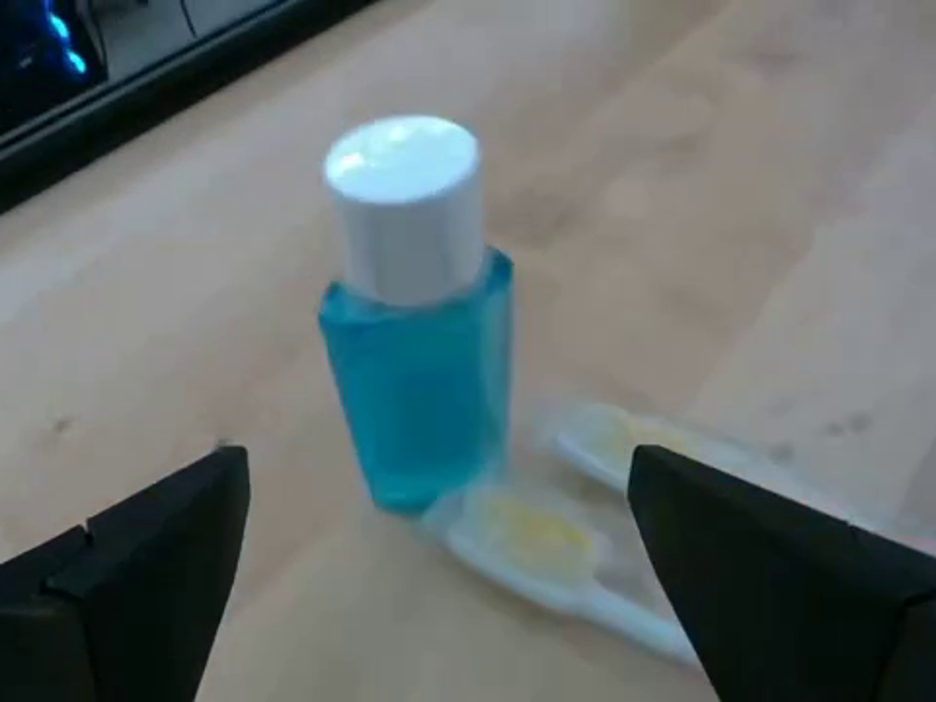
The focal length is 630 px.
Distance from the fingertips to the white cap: 2.0in.
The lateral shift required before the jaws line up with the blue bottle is 0.2in left.
